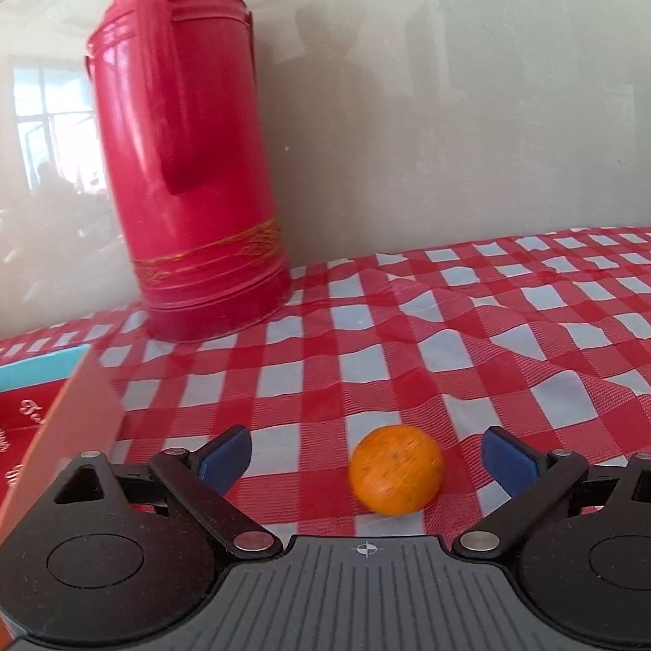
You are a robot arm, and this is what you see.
(1) Width of the orange fruit at 397,466 please.
[A] 7.4 centimetres
[B] 3.8 centimetres
Solution: [B]
(2) What's the camera depth reading for the tall red flask?
[A] 17.5 centimetres
[B] 30.0 centimetres
Solution: [A]
(3) Please compare the red checked cloth and the cardboard box and say which is nearer to the camera.
[A] the red checked cloth
[B] the cardboard box
Solution: [B]
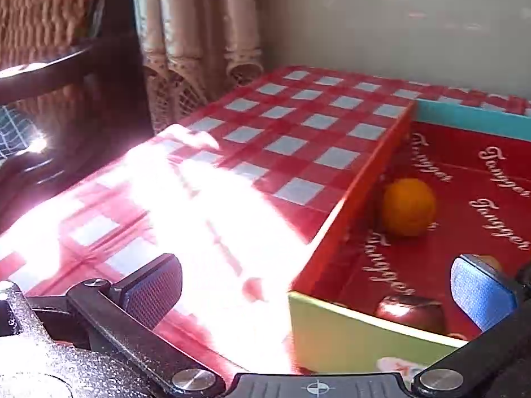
(4) Width of the small orange at 408,200 please.
[A] 5.1 centimetres
[B] 3.5 centimetres
Solution: [B]
(5) What's the camera depth reading for the small orange at 408,200?
[A] 47.7 centimetres
[B] 87.3 centimetres
[C] 14.3 centimetres
[D] 26.1 centimetres
Solution: [D]
